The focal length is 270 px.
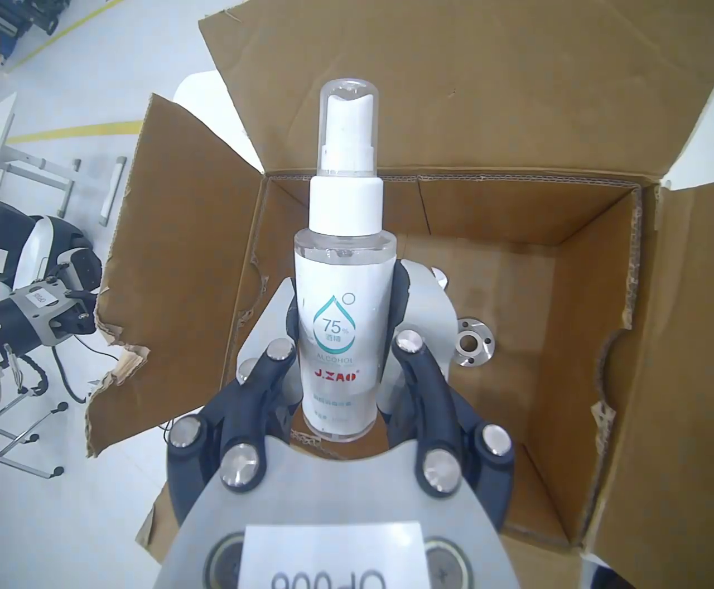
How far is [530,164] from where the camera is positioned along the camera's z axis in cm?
16.3

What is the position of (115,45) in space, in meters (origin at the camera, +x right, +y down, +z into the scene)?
(-1.895, -1.977, 1.991)

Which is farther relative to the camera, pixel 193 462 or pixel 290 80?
pixel 290 80

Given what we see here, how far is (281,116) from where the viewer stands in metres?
0.20

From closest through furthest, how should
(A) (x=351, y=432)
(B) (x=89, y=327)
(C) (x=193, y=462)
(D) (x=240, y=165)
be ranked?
(C) (x=193, y=462), (A) (x=351, y=432), (D) (x=240, y=165), (B) (x=89, y=327)

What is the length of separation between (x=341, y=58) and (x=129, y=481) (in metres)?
2.06

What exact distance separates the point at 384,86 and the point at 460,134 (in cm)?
5.4

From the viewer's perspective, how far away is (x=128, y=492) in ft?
4.44

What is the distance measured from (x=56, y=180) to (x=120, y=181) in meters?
0.62

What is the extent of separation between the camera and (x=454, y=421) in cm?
6.7

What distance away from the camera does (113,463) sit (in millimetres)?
1408

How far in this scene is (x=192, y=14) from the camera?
1713 mm

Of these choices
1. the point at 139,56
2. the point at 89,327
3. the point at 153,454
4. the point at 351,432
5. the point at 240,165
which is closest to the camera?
the point at 351,432

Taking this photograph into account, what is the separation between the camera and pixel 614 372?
15.7 cm

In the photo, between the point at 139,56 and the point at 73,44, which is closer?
the point at 139,56

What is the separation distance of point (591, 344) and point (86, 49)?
393.1cm

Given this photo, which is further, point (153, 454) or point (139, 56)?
point (139, 56)

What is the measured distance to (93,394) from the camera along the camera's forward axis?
14.9cm

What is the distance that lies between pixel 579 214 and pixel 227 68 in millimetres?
290

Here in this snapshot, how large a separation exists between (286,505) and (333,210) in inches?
3.28

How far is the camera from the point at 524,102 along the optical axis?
0.14 m

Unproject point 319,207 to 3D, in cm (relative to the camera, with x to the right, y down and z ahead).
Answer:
(-1.0, -2.8, 9.8)

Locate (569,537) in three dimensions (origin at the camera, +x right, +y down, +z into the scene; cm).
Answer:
(14.7, 16.6, 15.4)
